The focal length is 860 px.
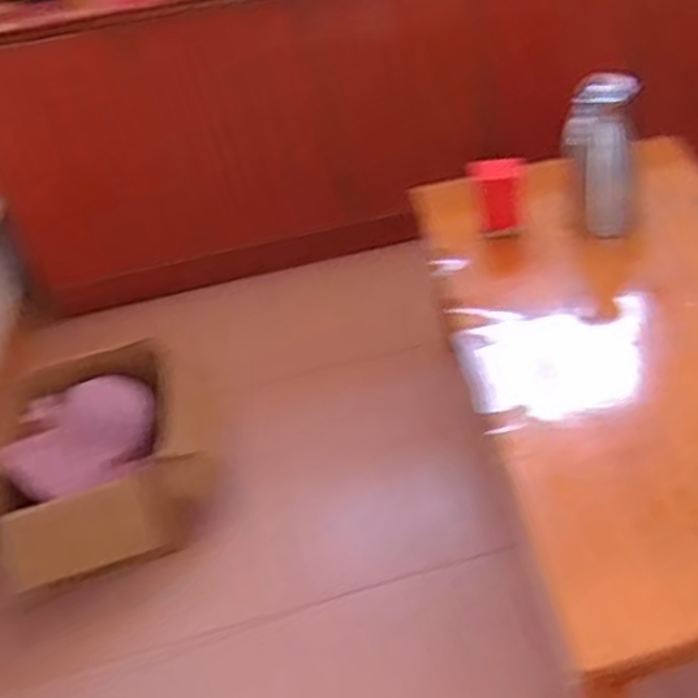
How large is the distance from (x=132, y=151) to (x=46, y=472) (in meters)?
0.821

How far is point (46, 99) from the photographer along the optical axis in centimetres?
211.7

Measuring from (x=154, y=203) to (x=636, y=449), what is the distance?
1.452 metres

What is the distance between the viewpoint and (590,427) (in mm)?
1282

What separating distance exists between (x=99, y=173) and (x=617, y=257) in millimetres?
1297

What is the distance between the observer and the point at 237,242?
90.58 inches

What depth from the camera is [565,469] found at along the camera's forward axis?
1238 mm

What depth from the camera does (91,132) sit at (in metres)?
2.162

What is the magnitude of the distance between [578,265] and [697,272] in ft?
0.762

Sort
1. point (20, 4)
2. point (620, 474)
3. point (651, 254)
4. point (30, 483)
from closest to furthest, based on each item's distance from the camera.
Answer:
1. point (620, 474)
2. point (651, 254)
3. point (30, 483)
4. point (20, 4)

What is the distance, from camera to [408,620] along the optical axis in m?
1.438

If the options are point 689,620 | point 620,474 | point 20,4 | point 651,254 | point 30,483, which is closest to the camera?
point 689,620

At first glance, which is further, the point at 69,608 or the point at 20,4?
the point at 20,4

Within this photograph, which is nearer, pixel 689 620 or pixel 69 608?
pixel 689 620

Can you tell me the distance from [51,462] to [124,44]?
3.126 feet

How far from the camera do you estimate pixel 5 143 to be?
2.179 meters

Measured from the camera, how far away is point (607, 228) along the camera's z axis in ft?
5.240

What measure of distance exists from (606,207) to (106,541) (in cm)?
110.4

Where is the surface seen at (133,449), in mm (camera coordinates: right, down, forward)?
(-405, 190, 1813)

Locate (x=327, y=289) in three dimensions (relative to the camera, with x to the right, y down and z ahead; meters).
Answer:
(-0.045, -0.165, 2.349)

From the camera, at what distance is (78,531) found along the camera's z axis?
5.527ft

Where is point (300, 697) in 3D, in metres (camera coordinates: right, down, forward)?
(-0.067, 0.564, 1.496)
